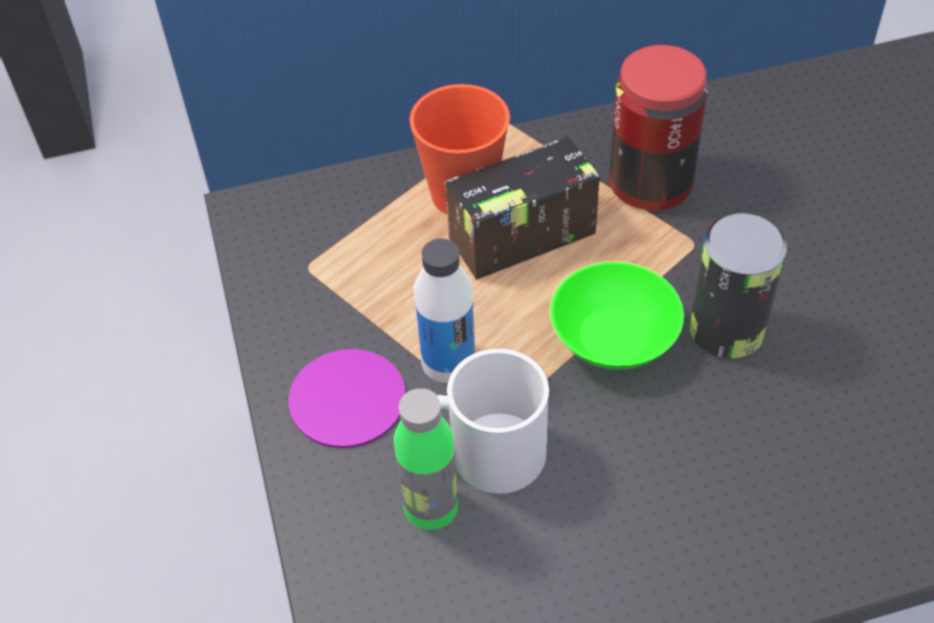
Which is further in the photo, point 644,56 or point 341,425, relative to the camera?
point 644,56

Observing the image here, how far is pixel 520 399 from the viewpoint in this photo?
3.305 feet

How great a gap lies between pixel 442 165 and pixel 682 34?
2.367ft

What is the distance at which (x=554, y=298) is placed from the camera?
1.067 meters

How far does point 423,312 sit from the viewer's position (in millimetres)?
993

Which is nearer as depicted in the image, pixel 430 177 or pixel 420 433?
pixel 420 433

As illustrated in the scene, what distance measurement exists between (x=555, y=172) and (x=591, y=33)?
0.615m

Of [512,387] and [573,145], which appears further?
[573,145]

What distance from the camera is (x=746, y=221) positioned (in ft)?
3.285

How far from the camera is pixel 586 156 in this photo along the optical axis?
4.030ft

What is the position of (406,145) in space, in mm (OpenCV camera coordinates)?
(-86, -235, 1720)

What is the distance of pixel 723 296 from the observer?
1.001 meters

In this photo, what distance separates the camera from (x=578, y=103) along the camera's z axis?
1.753 m

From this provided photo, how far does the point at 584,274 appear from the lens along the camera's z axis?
3.571 feet

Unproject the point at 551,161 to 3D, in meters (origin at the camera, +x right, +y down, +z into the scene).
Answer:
(0.077, -0.138, 1.115)

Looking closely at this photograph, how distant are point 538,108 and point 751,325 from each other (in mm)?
785

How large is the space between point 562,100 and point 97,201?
1.073 metres

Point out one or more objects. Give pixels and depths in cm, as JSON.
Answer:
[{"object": "cup", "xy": [457, 129], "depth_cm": 118.3}, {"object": "jar", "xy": [657, 127], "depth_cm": 108.7}]
